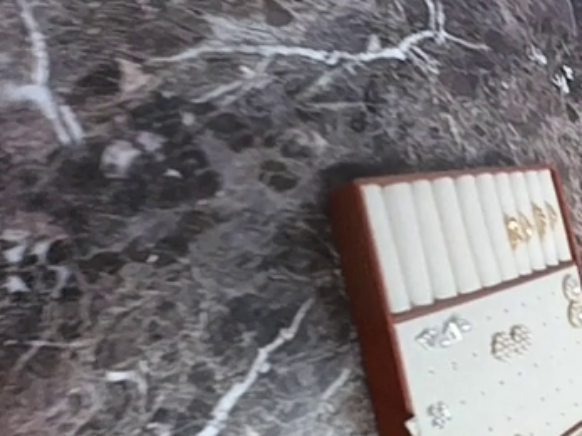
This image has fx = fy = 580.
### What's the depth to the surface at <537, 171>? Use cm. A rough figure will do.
31 cm

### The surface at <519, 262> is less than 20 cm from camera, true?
nope

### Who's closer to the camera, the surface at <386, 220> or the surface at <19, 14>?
the surface at <19, 14>

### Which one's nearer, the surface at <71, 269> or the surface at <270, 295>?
the surface at <71, 269>

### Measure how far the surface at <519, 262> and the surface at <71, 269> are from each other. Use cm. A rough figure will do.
22 cm

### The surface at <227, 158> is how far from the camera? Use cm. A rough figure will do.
24 cm

